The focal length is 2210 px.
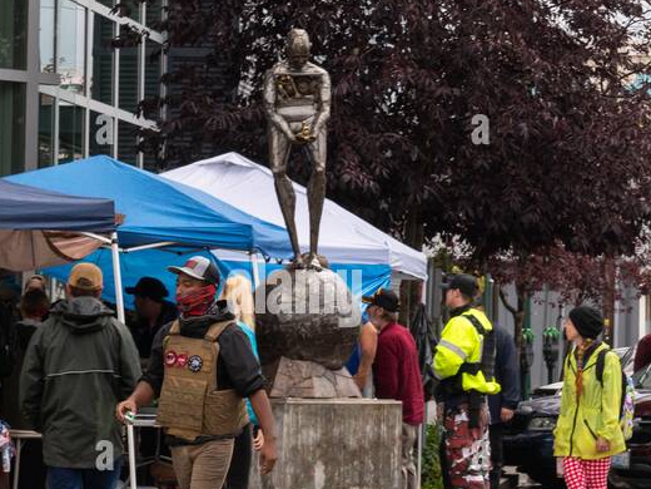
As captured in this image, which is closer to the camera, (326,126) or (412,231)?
(326,126)

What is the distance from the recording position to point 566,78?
75.7 ft

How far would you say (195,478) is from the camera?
38.3 ft

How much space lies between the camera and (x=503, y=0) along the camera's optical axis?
22739 mm

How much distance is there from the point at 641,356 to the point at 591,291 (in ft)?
29.0

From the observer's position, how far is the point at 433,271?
1408 inches

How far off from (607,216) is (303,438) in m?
8.50

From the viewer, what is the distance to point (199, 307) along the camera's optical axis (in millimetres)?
11966

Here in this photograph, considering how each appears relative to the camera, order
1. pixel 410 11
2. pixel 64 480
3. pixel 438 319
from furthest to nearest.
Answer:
pixel 438 319 → pixel 410 11 → pixel 64 480

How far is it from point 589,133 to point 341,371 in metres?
7.27

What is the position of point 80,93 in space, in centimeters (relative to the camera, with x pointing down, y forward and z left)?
(-161, 2373, 262)

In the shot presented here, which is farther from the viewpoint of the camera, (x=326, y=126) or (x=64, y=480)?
(x=326, y=126)

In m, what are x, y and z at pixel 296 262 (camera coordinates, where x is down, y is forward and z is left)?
(0.14, 16.79, 0.22)

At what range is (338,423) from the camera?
16.0m

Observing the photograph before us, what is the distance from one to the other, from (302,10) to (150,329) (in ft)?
19.4

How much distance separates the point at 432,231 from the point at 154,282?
7.30 m

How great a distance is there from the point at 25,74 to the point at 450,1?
14.4ft

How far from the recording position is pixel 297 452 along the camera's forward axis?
15820 mm

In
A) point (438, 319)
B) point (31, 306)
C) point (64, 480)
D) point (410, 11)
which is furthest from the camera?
point (438, 319)

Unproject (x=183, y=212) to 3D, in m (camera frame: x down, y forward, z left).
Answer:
(-0.24, 16.96, 1.09)

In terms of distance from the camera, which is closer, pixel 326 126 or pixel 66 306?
pixel 66 306

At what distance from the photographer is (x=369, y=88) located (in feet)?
74.4

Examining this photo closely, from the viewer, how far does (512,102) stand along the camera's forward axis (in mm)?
22737
